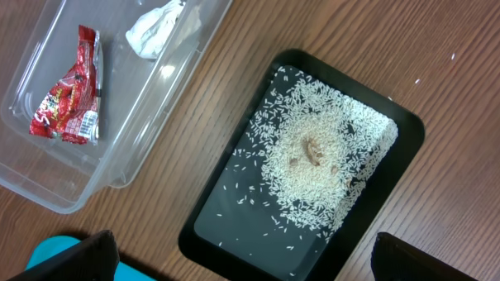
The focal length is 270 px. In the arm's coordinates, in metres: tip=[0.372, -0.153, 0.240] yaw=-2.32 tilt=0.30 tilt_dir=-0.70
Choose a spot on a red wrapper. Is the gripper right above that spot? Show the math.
Red wrapper: pixel (66, 116)
Spot straight below the gripper: (247, 149)
Gap right in the picture ≈ -0.206 m
Gap up in the picture ≈ 0.043 m
Picture right, in the arm's axes = (cos(yaw), sin(yaw)) = (cos(-2.32), sin(-2.32)) = (-0.681, -0.732)
Picture up, in the arm's axes = (-sin(yaw), cos(yaw)) = (0.732, -0.681)
Move = gap right × picture right + gap up × picture up = -0.206 × (-0.681, -0.732) + 0.043 × (0.732, -0.681) = (0.172, 0.122) m
New position = tip + move = (0.372, -0.153) + (0.172, 0.122) = (0.544, -0.031) m
Length of the move = √(0.172² + 0.122²) = 0.211 m
Lined up (within 0.02 m)? 0.211 ≥ 0.02, so no
